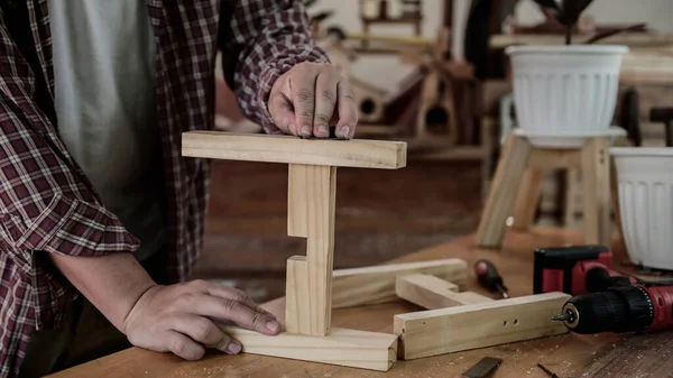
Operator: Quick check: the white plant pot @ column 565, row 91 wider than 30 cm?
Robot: No
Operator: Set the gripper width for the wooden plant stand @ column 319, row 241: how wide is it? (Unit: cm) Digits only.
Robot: 25.4
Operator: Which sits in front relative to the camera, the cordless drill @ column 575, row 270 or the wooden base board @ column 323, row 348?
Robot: wooden base board
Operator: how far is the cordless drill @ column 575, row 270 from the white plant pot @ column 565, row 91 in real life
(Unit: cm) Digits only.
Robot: 37.7
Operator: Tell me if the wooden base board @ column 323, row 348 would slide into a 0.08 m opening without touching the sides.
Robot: Yes
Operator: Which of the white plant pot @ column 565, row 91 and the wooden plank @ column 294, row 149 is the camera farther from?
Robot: white plant pot
